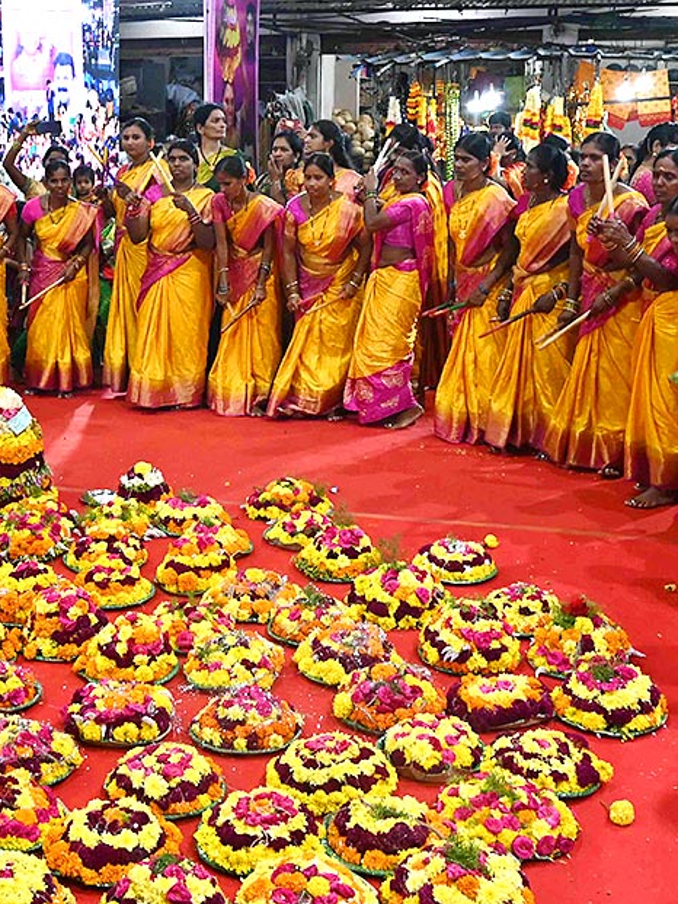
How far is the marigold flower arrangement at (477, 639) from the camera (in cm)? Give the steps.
Edge pixels: (418, 643), (523, 643)
True size ≈ 36.8 cm
Apparent size = 523 - 418 = 105 px
Focal length ≈ 1320 px
Distance = focal length · true size / apparent size = 1320 · 36.8 / 105 = 462.6 cm
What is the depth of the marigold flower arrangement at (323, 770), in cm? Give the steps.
Edge pixels: (265, 776), (398, 776)
True size ≈ 38.2 cm
Apparent size = 398 - 265 = 133 px
Distance = focal length · true size / apparent size = 1320 · 38.2 / 133 = 379.1 cm
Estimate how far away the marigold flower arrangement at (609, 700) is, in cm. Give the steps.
Edge pixels: (553, 700), (666, 700)
True size ≈ 36.5 cm
Apparent size = 666 - 553 = 113 px
Distance = focal length · true size / apparent size = 1320 · 36.5 / 113 = 426.4 cm
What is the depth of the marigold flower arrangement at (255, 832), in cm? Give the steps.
Edge pixels: (197, 855), (301, 802)
True size ≈ 30.7 cm
Apparent size = √((301 - 197)² + (855 - 802)²) = 117 px
Distance = focal length · true size / apparent size = 1320 · 30.7 / 117 = 346.4 cm
